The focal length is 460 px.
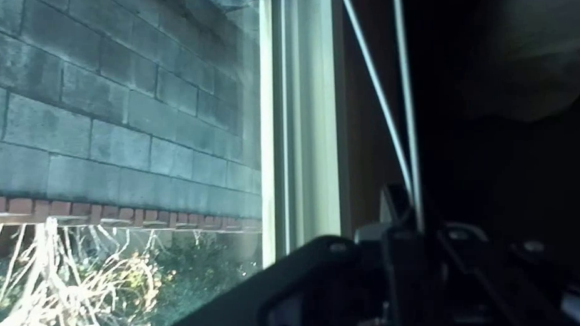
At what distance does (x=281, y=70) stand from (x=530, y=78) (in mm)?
724

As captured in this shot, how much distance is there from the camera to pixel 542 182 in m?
1.224

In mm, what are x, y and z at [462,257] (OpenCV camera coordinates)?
(43, 24, 113)

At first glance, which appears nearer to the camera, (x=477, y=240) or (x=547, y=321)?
(x=547, y=321)

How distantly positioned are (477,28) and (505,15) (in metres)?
0.074

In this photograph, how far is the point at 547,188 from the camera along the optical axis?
3.996 ft

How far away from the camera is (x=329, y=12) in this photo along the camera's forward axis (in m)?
0.576

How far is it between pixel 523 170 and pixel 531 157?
0.144ft

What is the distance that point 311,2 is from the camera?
59.5 cm

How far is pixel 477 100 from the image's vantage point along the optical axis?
3.746 feet

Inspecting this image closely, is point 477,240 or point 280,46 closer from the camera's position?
point 477,240

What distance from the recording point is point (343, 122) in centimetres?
54.6

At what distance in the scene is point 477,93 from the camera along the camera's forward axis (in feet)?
3.637

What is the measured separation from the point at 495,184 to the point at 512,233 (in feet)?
0.478

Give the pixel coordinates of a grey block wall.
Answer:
(76, 130)

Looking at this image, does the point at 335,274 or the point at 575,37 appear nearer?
the point at 335,274

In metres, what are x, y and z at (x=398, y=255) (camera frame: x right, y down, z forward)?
(0.028, 0.024, 0.115)

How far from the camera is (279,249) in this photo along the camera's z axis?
20.60 inches
